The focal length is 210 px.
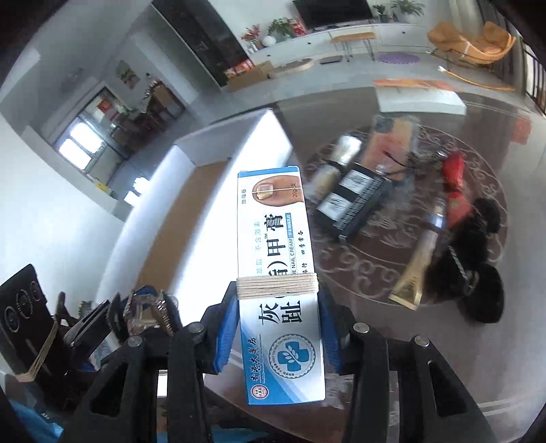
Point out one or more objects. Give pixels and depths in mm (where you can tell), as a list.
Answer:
- red wrapper (454, 187): 182 mm
- glossy brown table (489, 363)
- gold tube (418, 264): 187 mm
- blue-and-white nail cream carton (276, 259): 112 mm
- black packet (351, 198): 219 mm

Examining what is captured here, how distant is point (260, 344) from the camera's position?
9.7 centimetres

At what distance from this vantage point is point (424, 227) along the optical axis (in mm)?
201

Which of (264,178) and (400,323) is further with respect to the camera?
(400,323)

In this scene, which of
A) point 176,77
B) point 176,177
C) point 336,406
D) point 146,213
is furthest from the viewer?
point 176,77

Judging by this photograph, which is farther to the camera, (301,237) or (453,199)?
(453,199)

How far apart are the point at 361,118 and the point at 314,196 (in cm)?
20.3

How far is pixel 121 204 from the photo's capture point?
262.3 cm

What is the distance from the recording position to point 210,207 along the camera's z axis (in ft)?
0.706

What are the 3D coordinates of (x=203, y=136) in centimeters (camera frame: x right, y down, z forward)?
(-15.1, -20.1, 38.2)

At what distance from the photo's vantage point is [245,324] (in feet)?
0.333

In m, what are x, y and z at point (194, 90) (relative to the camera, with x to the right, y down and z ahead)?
(-1.716, -2.989, 3.379)

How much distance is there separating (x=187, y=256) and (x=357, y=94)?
468mm

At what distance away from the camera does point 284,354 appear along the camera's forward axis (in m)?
0.095

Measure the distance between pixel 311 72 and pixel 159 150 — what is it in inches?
99.54

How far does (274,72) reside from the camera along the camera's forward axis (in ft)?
6.993

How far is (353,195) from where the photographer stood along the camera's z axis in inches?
8.62

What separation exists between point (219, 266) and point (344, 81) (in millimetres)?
2000
